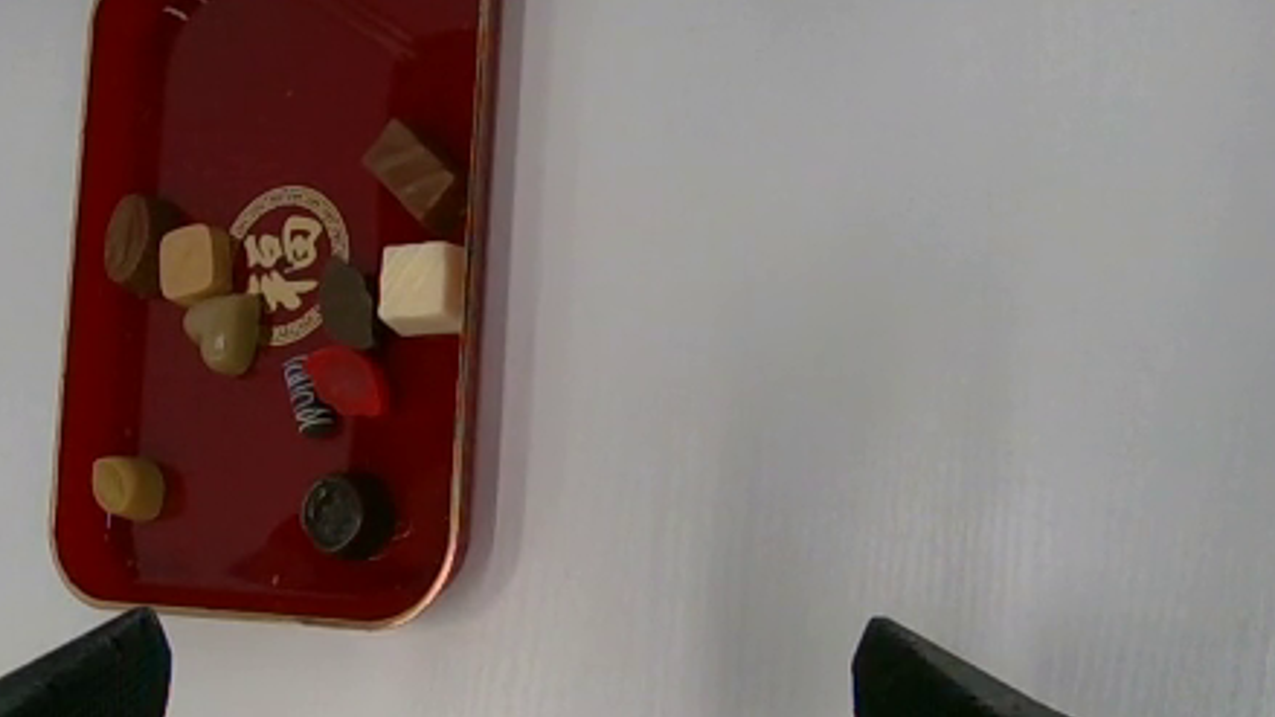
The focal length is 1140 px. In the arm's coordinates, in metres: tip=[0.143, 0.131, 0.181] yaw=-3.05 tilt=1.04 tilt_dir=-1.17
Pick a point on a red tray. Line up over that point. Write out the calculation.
Red tray: at (262, 42)
Spot straight below the gripper: (813, 637)
Gap right in the image ≈ -0.188 m
Gap up in the image ≈ 0.206 m
Image right, in the arm's axes = (cos(yaw), sin(yaw)) = (cos(-3.05), sin(-3.05)) = (-0.996, -0.091)
Image up, in the arm's axes = (-sin(yaw), cos(yaw)) = (0.091, -0.996)
Move = gap right · image right + gap up · image up = -0.188 · (-0.996, -0.091) + 0.206 · (0.091, -0.996) = (0.206, -0.188) m
Target = tip + move = (0.143, 0.131) + (0.206, -0.188) = (0.349, -0.057) m
Length of the move = √(0.206² + (-0.188)²) = 0.279 m
Already lined up (within 0.02 m)? 0.279 ≥ 0.02, so no
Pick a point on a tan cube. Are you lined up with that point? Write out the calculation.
Tan cube: at (422, 274)
Spot straight below the gripper: (813, 637)
Gap right in the image ≈ -0.112 m
Gap up in the image ≈ 0.108 m
Image right, in the arm's axes = (cos(yaw), sin(yaw)) = (cos(-3.05), sin(-3.05)) = (-0.996, -0.091)
Image up, in the arm's axes = (-sin(yaw), cos(yaw)) = (0.091, -0.996)
Move = gap right · image right + gap up · image up = -0.112 · (-0.996, -0.091) + 0.108 · (0.091, -0.996) = (0.121, -0.097) m
Target = tip + move = (0.143, 0.131) + (0.121, -0.097) = (0.264, 0.034) m
Length of the move = √(0.121² + (-0.097)²) = 0.155 m
Lined up (within 0.02 m)? 0.155 ≥ 0.02, so no
